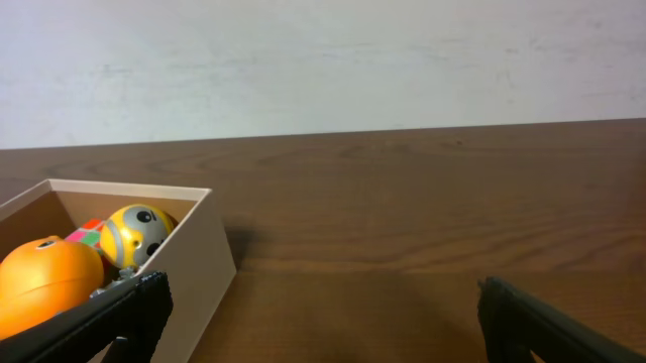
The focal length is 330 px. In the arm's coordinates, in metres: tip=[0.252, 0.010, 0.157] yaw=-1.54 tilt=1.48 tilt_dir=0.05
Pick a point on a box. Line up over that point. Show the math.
Box: pixel (59, 205)
Spot straight below the gripper: below the picture
Offset right in the picture ≈ -0.271 m
Offset up in the picture ≈ 0.198 m
Picture right, in the arm's axes = (cos(yaw), sin(yaw)) = (cos(-1.54), sin(-1.54)) = (0.031, -1.000)
Picture up, in the arm's axes = (-sin(yaw), cos(yaw)) = (1.000, 0.031)
Move = offset right · picture right + offset up · picture up = -0.271 · (0.031, -1.000) + 0.198 · (1.000, 0.031) = (0.190, 0.277) m
Goal = tip + move = (0.252, 0.010) + (0.190, 0.277) = (0.442, 0.287) m
Distance to move = √(0.190² + 0.277²) = 0.336 m
Lined up before the move (within 0.02 m)? 0.336 ≥ 0.02, so no
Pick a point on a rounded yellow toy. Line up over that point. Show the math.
Rounded yellow toy: pixel (137, 228)
Spot straight below the gripper: below the picture
Offset right in the picture ≈ -0.163 m
Offset up in the picture ≈ 0.149 m
Picture right, in the arm's axes = (cos(yaw), sin(yaw)) = (cos(-1.54), sin(-1.54)) = (0.031, -1.000)
Picture up, in the arm's axes = (-sin(yaw), cos(yaw)) = (1.000, 0.031)
Move = offset right · picture right + offset up · picture up = -0.163 · (0.031, -1.000) + 0.149 · (1.000, 0.031) = (0.144, 0.168) m
Goal = tip + move = (0.252, 0.010) + (0.144, 0.168) = (0.396, 0.178) m
Distance to move = √(0.144² + 0.168²) = 0.221 m
Lined up before the move (within 0.02 m)? 0.221 ≥ 0.02, so no
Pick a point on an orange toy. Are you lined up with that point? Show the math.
Orange toy: pixel (52, 268)
Spot straight below the gripper: below the picture
Offset right in the picture ≈ -0.201 m
Offset up in the picture ≈ 0.101 m
Picture right, in the arm's axes = (cos(yaw), sin(yaw)) = (cos(-1.54), sin(-1.54)) = (0.031, -1.000)
Picture up, in the arm's axes = (-sin(yaw), cos(yaw)) = (1.000, 0.031)
Move = offset right · picture right + offset up · picture up = -0.201 · (0.031, -1.000) + 0.101 · (1.000, 0.031) = (0.095, 0.204) m
Goal = tip + move = (0.252, 0.010) + (0.095, 0.204) = (0.347, 0.214) m
Distance to move = √(0.095² + 0.204²) = 0.225 m
Lined up (within 0.02 m)? 0.225 ≥ 0.02, so no
